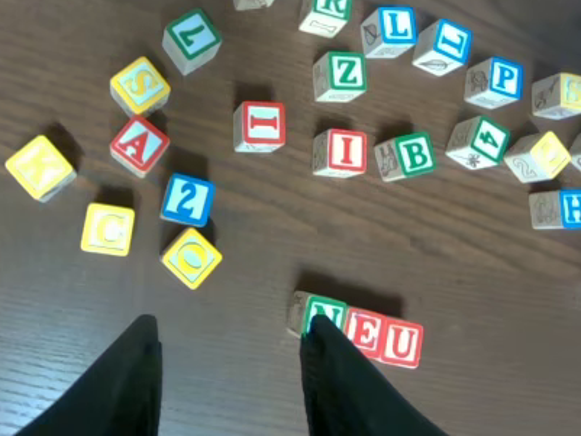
Would the NumPy slice img[:, :img.shape[1] // 2] include the block at 42,170?
Answer: yes
From the camera, which is not to the left of the other, the yellow cube at 190,260 or the block at 42,170?
Answer: the yellow cube
Does the yellow cube at 190,260 lie within pixel columns 0 to width / 2?
Answer: yes
